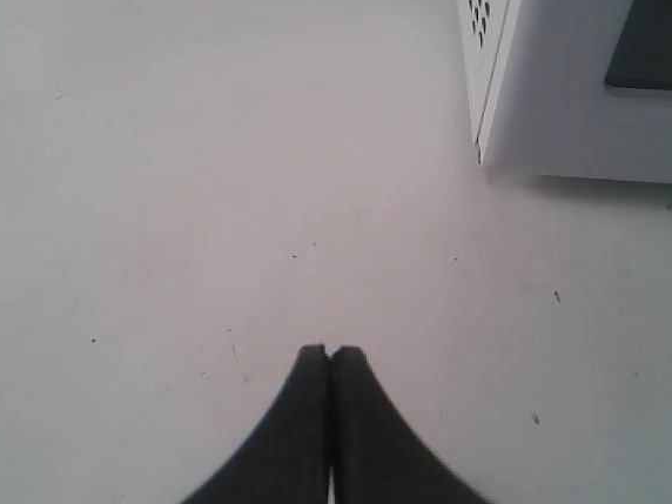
Looking at this photo, is the microwave at x=560, y=84 or the spot at pixel x=421, y=1 farther from where the picture was taken? Reply in plain English.
Probably the spot at pixel x=421, y=1.
distance from camera to the spot at pixel x=212, y=5, in m? A rough figure will do. Reply in plain English.
Maybe 0.59 meters.
Which object, the spot at pixel x=145, y=315 or the spot at pixel x=249, y=451, has more distance to the camera? Reply in plain English.
The spot at pixel x=145, y=315, by depth.
The spot at pixel x=664, y=37 and the spot at pixel x=443, y=39: which of them is farther from the lens? Reply in plain English.
The spot at pixel x=443, y=39.
Depth of the spot at pixel x=263, y=343 from the viewer, in m? A rough figure will do. Reply in plain English.
Roughly 0.29 meters.
Checking: how far is the microwave at x=560, y=84 from the spot at pixel x=664, y=37, in m? A rough figure will do. Reply in plain English.
Looks like 0.05 meters.
